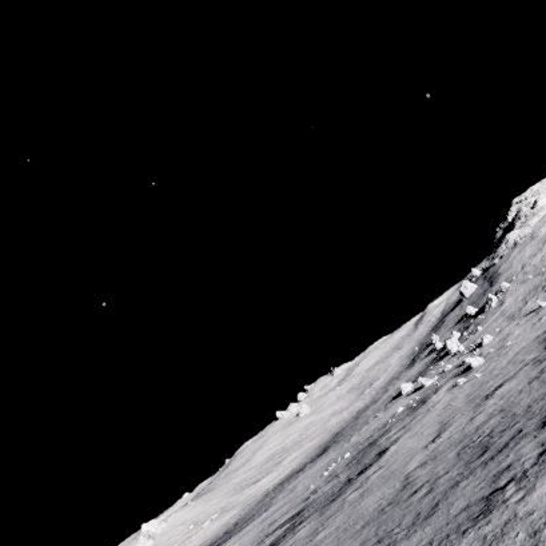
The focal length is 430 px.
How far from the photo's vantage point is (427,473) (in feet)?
47.8

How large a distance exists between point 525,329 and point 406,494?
67.8ft

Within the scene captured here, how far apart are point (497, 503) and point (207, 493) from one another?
7882 cm

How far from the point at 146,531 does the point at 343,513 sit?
60.1 meters

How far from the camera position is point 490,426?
1453 cm

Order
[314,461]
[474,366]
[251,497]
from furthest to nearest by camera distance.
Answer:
1. [251,497]
2. [314,461]
3. [474,366]

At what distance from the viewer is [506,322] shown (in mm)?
37749

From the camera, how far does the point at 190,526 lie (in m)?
60.0

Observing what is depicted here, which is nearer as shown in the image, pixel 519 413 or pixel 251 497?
pixel 519 413

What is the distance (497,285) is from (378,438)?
4405 centimetres

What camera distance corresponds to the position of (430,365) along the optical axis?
51451mm

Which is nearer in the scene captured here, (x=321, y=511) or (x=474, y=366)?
(x=321, y=511)

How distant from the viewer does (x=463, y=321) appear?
203ft

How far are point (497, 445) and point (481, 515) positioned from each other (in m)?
4.06

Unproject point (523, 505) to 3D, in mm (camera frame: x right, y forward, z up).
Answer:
(5412, 8198, -5029)

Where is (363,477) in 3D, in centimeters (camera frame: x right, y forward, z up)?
(483, 2116, -1079)

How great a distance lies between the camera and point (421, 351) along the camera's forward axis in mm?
72635

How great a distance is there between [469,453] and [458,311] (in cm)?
6600

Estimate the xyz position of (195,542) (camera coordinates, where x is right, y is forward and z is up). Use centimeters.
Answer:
(-951, 5342, -3449)

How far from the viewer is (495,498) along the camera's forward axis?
932 centimetres

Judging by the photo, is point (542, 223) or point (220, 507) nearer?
point (220, 507)

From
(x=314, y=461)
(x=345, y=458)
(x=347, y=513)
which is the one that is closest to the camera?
(x=347, y=513)

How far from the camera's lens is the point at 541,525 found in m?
7.16
